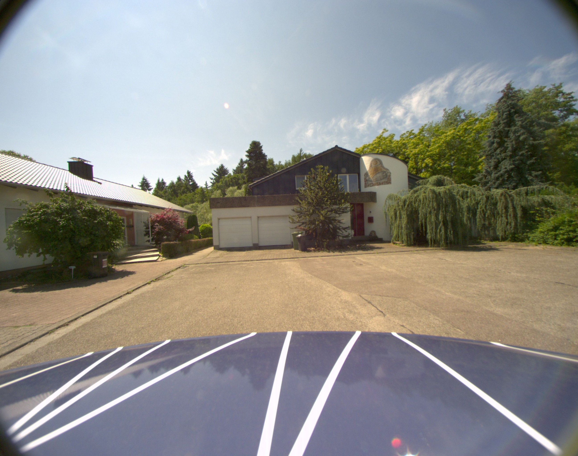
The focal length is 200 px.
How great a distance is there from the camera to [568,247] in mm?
8709

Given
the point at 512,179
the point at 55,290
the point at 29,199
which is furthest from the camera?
the point at 512,179

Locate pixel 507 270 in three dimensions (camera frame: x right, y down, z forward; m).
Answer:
(6.53, 1.22, 6.11)

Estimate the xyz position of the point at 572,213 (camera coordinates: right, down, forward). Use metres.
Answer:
(13.33, -0.81, 9.57)

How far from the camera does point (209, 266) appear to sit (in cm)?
946

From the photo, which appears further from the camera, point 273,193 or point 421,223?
point 273,193

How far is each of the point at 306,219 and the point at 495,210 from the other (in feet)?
35.2

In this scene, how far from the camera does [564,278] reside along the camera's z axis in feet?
17.0

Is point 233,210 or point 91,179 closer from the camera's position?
point 233,210

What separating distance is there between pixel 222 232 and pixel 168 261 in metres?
3.83

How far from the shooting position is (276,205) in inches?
549

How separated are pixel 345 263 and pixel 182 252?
1096cm

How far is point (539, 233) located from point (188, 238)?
2400 cm

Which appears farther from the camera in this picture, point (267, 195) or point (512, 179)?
point (512, 179)

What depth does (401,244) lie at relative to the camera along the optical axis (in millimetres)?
11855

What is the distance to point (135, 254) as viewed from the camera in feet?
38.5

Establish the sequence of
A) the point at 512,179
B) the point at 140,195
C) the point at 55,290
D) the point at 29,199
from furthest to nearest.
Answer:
the point at 512,179 → the point at 140,195 → the point at 29,199 → the point at 55,290

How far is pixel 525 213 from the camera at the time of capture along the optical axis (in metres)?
11.1

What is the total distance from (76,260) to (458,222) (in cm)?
1596

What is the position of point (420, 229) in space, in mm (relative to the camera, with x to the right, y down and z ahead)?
(7246, -62, 11327)

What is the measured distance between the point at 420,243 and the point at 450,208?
11.2 ft

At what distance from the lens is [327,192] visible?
13293 millimetres

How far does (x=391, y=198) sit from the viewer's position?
12.2 meters
